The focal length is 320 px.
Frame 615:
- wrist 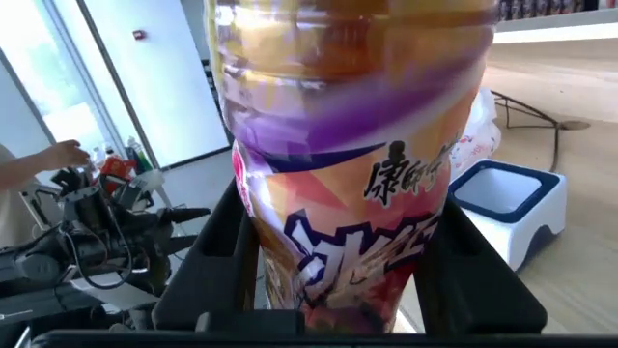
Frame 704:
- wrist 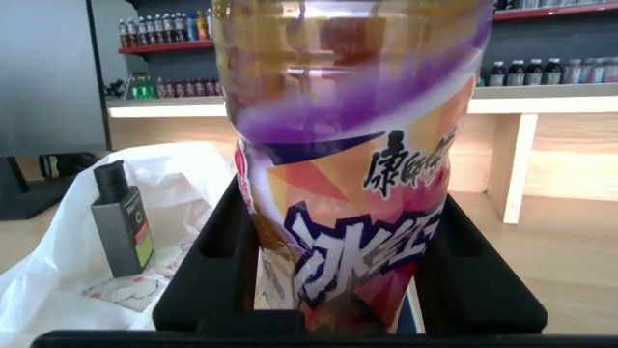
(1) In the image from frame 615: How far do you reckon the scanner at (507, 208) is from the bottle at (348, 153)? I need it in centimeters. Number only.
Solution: 32.7
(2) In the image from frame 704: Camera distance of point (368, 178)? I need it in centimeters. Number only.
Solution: 7.5
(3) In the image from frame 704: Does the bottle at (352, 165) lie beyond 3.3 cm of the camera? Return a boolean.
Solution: True
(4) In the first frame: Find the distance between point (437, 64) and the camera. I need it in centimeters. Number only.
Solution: 6.2
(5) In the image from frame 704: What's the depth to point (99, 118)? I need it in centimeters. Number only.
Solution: 65.7
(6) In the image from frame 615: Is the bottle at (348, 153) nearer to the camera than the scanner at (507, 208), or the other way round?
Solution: bottle
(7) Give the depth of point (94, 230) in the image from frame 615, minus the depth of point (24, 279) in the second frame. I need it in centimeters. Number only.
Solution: 18.9
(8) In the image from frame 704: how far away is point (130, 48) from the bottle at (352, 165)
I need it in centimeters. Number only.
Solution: 254.2
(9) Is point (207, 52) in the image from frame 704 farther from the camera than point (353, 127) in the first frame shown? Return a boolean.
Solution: True
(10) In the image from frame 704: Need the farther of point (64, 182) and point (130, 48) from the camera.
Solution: point (130, 48)
